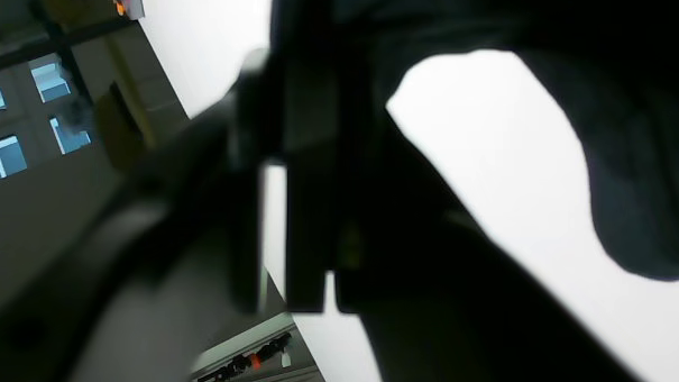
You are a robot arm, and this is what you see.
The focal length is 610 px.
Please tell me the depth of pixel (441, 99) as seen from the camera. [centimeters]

22.1 centimeters.

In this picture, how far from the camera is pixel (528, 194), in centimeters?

20.0 centimeters.

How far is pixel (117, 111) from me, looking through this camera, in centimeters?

233.4 centimeters.

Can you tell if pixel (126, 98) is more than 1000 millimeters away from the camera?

Yes.

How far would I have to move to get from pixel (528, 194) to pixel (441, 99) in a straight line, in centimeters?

4.7 centimeters.

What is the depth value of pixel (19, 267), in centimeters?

221.9 centimeters.

